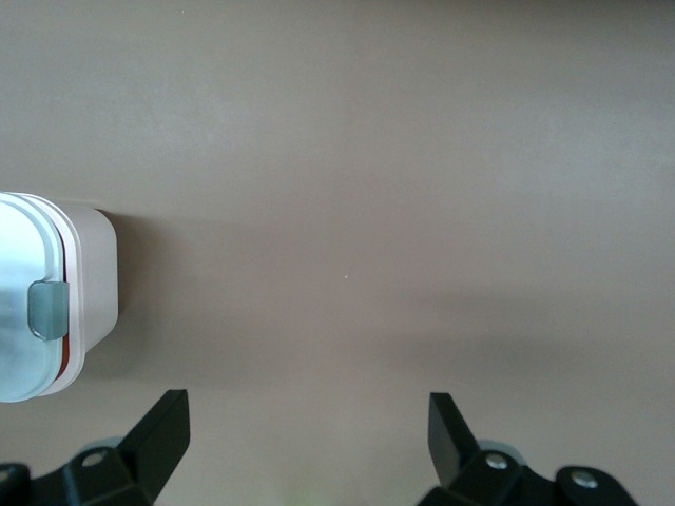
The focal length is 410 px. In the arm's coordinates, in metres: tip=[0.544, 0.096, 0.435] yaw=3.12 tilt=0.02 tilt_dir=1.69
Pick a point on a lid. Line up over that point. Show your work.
Lid: pixel (34, 289)
Spot straight below the gripper: (328, 254)
Gap right in the image ≈ -0.313 m
Gap up in the image ≈ -0.010 m
Image right, in the arm's axes = (cos(yaw), sin(yaw)) = (cos(3.12), sin(3.12)) = (-1.000, 0.022)
Image up, in the arm's axes = (-sin(yaw), cos(yaw)) = (-0.022, -1.000)
Move = gap right · image right + gap up · image up = -0.313 · (-1.000, 0.022) + (-0.010) · (-0.022, -1.000) = (0.313, 0.003) m
Goal = tip + move = (0.544, 0.096) + (0.313, 0.003) = (0.857, 0.099) m
Distance to move = √(0.313² + 0.003²) = 0.313 m
Lined up to begin with (within 0.02 m)? 0.313 ≥ 0.02, so no
